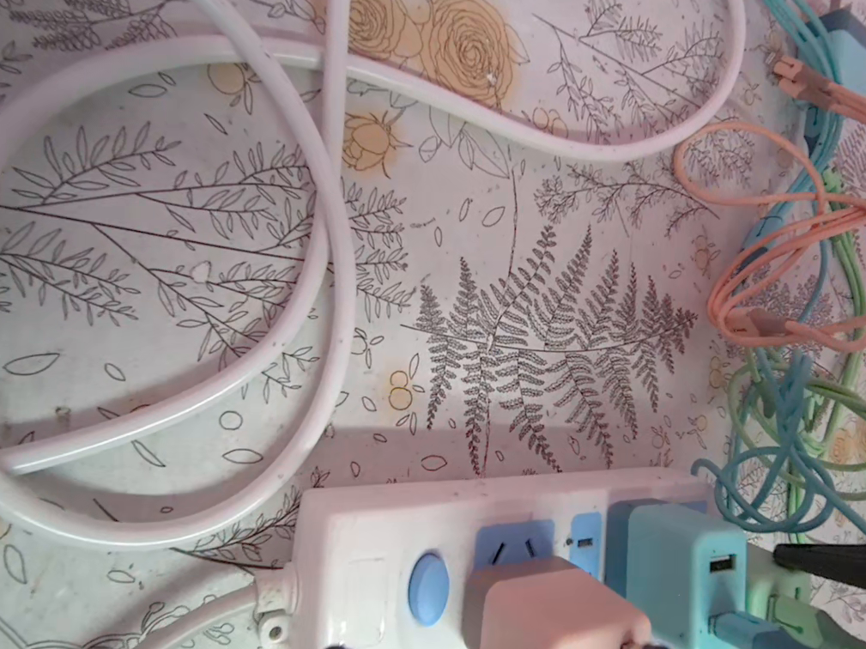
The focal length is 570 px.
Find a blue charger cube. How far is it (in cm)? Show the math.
Pixel: (687, 549)
Edge pixels: (625, 579), (746, 582)
Size in the image = √((746 - 625)² + (582 - 579)²) = 121 px
Physical size ≈ 4.3 cm
Depth = focal length · physical size / size in the image = 570 · 4.3 / 121 = 20.3 cm
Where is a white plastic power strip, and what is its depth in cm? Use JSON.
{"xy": [366, 531], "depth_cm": 17.1}
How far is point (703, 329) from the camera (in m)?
0.30
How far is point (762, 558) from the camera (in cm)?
21.7
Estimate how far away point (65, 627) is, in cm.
15.6
